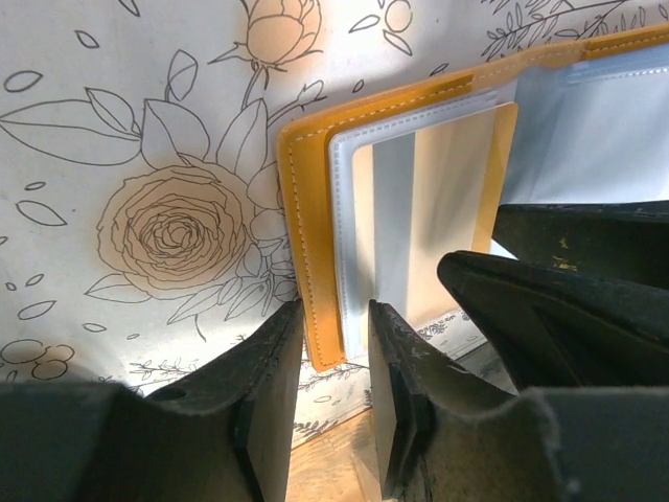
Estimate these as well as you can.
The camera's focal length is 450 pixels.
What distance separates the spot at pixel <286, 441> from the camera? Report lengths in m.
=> 0.106
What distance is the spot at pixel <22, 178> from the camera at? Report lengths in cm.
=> 9.4
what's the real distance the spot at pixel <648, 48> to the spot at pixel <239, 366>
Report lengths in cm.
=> 15.7
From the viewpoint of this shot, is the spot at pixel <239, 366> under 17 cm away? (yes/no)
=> Yes.
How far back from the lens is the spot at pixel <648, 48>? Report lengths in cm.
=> 14.1
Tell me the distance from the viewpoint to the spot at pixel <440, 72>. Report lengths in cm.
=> 12.4
